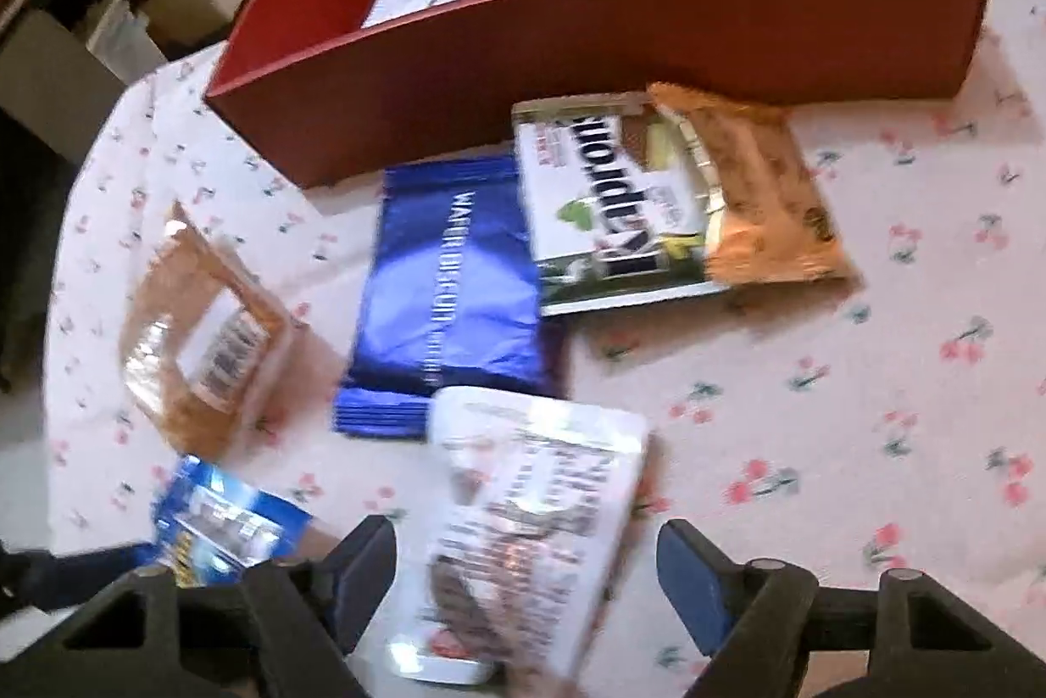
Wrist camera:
From the lens, the white printed packet @ x=544, y=477 is about 0.174 m away.
The actual length of the white printed packet @ x=544, y=477 is close to 0.076 m.
